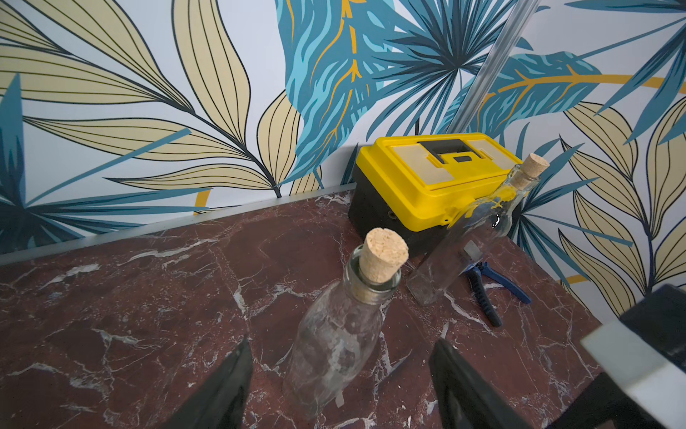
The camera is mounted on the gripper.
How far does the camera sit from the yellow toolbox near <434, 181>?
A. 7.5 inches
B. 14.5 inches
B
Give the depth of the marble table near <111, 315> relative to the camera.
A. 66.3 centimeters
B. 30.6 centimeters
B
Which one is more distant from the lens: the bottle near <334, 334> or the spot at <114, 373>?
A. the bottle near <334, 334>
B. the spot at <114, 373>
B
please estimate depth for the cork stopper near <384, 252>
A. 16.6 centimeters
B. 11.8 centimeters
B
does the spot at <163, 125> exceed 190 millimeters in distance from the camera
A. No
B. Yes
B
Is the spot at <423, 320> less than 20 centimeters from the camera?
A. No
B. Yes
A
